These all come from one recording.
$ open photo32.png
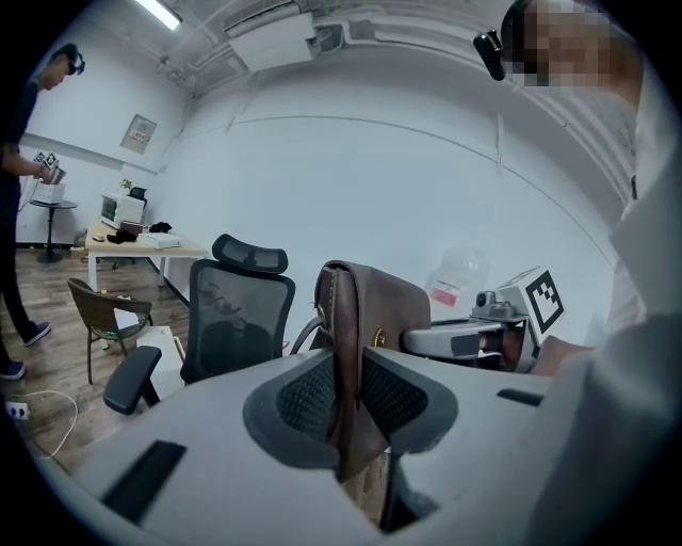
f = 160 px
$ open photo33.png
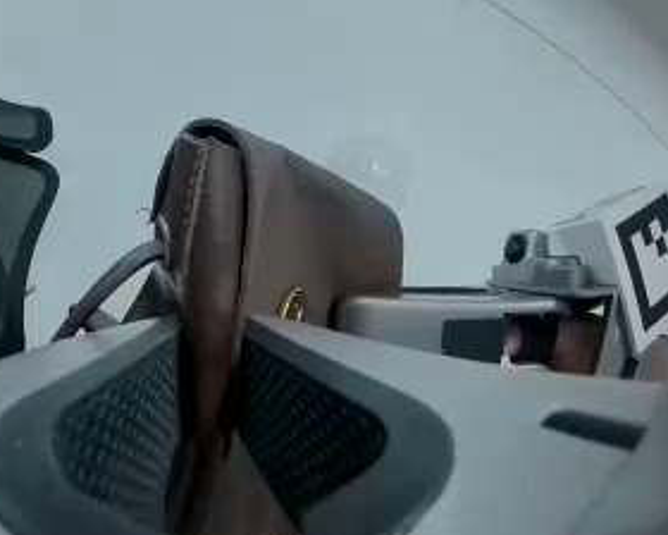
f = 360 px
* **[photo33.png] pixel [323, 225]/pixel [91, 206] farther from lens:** pixel [91, 206]
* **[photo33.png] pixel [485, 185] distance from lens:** 1.399 metres
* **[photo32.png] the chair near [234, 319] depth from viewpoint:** 0.631 metres
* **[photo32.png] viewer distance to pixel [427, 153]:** 0.869 metres
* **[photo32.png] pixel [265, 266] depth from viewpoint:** 0.733 metres
